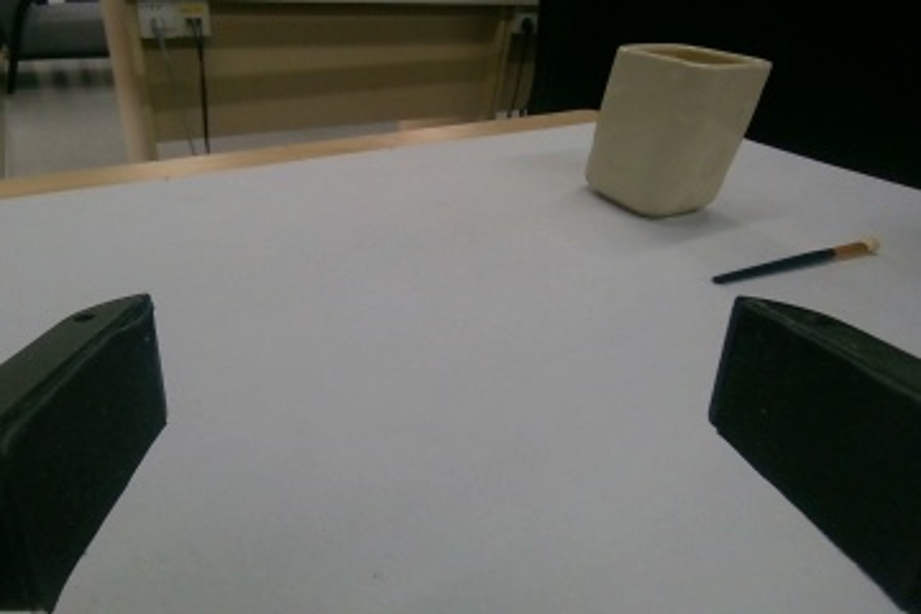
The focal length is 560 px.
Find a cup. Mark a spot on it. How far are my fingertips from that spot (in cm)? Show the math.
Where the fingertips would meet: pixel (428, 317), depth: about 11.2 cm
Cup: pixel (684, 90), depth: about 36.2 cm
Ahead = object depth - fingertip depth = 36.2 - 11.2 = 25.0 cm
Right of the fingertips: about 19.1 cm
Down from the fingertips: about -14.4 cm
Straight-line distance = sqrt(ahead^2 + right^2 + down^2) = sqrt(25.0^2 + 19.1^2 + (-14.4)^2) = 34.6 cm
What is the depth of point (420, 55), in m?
1.734
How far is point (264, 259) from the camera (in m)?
0.334
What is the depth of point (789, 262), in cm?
36.1
